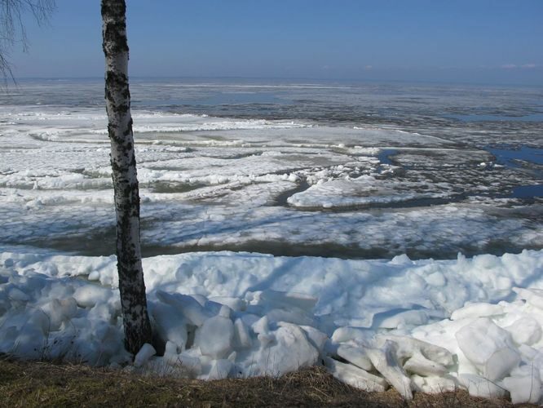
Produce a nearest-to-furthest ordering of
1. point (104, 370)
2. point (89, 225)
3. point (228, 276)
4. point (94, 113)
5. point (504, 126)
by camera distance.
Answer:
point (104, 370) < point (228, 276) < point (89, 225) < point (504, 126) < point (94, 113)

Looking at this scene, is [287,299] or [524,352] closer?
[524,352]

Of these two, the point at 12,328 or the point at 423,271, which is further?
the point at 423,271

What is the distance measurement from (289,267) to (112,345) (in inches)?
128

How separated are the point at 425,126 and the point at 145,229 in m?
25.5

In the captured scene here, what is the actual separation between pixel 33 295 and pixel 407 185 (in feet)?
37.2

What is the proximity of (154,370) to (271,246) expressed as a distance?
4819mm

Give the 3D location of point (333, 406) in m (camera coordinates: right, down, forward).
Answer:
(0.45, 1.49, 3.26)

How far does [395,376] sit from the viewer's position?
3857mm

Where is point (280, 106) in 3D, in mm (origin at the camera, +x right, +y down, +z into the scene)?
(1033, -10731, 48781)

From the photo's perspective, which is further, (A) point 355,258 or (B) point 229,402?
(A) point 355,258

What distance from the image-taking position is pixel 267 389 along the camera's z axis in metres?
3.47

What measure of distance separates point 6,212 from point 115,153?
27.2ft

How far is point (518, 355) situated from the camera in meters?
3.85

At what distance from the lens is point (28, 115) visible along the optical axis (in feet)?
114

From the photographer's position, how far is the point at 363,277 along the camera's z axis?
21.1 ft

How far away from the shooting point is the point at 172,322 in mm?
4379

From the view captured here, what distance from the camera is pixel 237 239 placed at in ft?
28.9

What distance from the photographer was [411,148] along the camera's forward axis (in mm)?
21031

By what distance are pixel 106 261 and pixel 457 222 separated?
7.54 metres

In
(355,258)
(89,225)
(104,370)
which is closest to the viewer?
(104,370)

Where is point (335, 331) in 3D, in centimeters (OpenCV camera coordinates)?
(67, 133, 462)

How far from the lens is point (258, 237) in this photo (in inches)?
352
